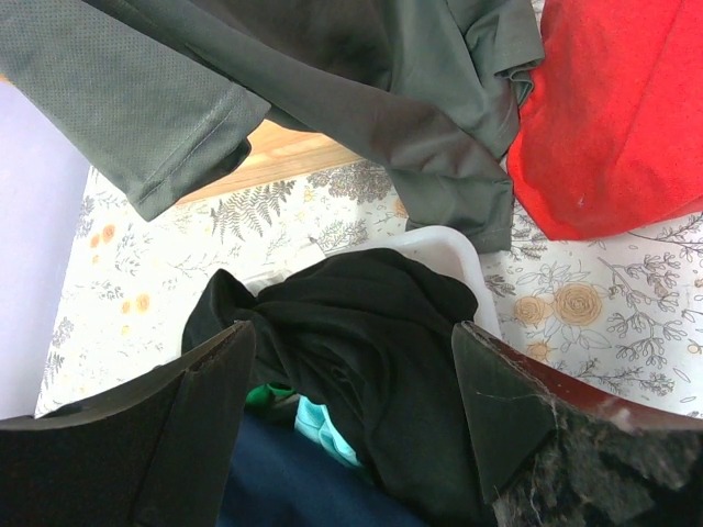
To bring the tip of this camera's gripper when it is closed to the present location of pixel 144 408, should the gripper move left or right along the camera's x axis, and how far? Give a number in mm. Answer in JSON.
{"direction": "left", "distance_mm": 35}

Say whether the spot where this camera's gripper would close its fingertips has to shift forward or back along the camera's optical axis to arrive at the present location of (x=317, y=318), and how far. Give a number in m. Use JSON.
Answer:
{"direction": "forward", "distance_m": 0.107}

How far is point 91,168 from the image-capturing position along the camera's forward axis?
2.802 feet

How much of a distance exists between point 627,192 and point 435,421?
0.710ft

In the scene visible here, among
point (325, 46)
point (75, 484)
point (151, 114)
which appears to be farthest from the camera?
point (325, 46)

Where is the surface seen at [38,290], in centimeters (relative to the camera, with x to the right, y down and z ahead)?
(-59.7, 3.6, 81.5)

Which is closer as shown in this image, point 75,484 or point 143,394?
point 75,484

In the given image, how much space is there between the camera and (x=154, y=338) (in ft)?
2.123

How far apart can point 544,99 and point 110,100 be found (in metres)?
0.372

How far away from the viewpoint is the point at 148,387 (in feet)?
0.280

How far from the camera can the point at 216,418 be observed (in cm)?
10.7

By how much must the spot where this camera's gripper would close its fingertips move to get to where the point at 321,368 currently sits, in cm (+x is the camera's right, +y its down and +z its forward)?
(-1.7, 3.7, 9.7)

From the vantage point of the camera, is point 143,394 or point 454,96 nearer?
point 143,394

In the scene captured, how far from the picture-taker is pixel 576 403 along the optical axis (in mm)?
73

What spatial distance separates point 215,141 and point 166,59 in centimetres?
4.1

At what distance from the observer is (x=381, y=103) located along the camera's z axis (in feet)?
1.098

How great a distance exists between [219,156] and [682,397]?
38.9 centimetres

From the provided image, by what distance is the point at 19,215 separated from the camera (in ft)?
2.591

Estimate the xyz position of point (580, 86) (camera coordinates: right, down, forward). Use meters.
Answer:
(0.176, -0.143, 0.326)

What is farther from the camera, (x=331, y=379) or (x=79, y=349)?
(x=79, y=349)

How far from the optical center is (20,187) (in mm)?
792

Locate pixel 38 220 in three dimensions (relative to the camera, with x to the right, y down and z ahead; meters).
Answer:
(-0.599, -0.099, 0.817)

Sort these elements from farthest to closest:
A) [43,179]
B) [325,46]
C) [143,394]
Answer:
[43,179], [325,46], [143,394]

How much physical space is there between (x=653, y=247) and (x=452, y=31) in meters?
0.277

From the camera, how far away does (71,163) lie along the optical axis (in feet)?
2.841

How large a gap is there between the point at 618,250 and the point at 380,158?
23.2cm

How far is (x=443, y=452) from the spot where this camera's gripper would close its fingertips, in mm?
125
